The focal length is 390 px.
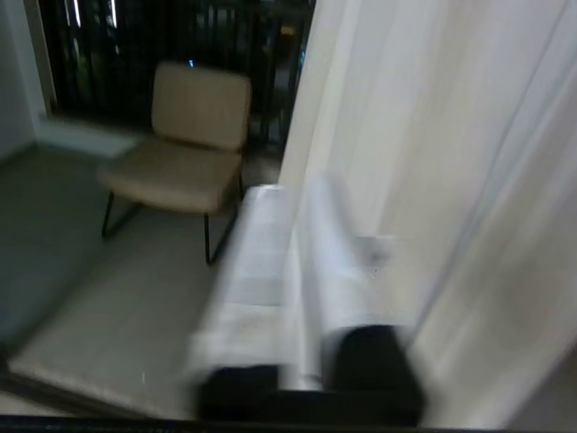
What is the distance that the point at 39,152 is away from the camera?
2.37 metres

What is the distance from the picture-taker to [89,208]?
2016 millimetres

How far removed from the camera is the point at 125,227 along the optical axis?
1.94 m

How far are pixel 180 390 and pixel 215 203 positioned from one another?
2.394 feet

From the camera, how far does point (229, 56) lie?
2.00 meters

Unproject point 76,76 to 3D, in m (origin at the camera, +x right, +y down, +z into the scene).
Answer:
(-1.288, -0.853, 2.253)

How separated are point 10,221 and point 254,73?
4.819 feet

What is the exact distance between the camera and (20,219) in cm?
188.2

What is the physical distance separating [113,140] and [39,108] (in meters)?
0.52

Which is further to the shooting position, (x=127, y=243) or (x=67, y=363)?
(x=127, y=243)

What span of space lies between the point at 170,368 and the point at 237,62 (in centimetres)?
151.1

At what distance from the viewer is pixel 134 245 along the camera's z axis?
1844 millimetres

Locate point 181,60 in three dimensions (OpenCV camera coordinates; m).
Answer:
(-0.585, -0.847, 2.066)

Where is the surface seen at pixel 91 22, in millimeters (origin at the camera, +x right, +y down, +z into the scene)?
(-1085, -1066, 2040)

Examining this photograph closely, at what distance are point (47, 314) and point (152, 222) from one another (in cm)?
67.6

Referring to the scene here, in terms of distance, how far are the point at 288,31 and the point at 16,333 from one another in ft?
5.81

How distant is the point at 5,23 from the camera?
1971 millimetres

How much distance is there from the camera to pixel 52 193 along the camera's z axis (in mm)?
2066

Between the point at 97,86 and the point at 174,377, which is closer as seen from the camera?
the point at 174,377

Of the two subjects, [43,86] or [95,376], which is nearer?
[95,376]

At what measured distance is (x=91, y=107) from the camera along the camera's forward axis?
7.754ft
